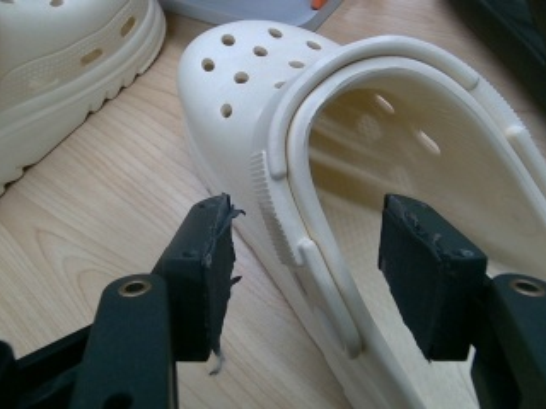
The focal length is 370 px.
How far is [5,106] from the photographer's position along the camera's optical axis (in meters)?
0.224

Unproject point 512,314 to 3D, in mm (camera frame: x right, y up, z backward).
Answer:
(39, -18, -60)

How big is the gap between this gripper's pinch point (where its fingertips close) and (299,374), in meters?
0.082

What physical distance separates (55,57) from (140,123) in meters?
0.064

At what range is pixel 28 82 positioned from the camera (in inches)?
8.99

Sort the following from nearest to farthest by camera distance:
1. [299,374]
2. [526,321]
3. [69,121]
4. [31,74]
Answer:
1. [526,321]
2. [299,374]
3. [31,74]
4. [69,121]

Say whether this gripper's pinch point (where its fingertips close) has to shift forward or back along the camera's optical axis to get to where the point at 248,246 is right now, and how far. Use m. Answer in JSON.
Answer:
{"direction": "forward", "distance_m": 0.083}

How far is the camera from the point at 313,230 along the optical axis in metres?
0.092

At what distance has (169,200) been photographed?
0.220m

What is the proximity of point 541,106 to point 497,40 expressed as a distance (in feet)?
0.171

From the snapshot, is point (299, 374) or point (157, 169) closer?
point (299, 374)

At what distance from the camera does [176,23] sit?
0.320 metres

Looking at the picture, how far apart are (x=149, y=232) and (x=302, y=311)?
10.1 centimetres

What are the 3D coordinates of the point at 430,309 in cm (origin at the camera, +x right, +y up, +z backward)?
(3.1, -2.1, -7.3)

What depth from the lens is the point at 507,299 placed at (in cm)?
6.3

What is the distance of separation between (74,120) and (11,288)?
0.120 metres

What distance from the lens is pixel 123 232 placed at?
212 millimetres

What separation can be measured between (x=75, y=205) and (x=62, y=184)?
0.072 feet

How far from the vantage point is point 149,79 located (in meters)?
0.284

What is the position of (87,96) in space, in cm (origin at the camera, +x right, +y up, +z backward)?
(-13.0, 7.6, -26.2)

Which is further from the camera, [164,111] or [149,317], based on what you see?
[164,111]

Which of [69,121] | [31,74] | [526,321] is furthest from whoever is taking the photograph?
[69,121]

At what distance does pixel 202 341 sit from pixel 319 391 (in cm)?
10.3

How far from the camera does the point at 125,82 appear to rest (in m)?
0.279

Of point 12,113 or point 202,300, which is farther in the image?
point 12,113

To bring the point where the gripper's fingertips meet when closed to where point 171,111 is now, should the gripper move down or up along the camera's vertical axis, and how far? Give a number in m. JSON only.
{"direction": "up", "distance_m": 0.072}

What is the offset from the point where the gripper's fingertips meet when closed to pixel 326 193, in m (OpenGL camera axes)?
(0.018, 0.012, -0.081)
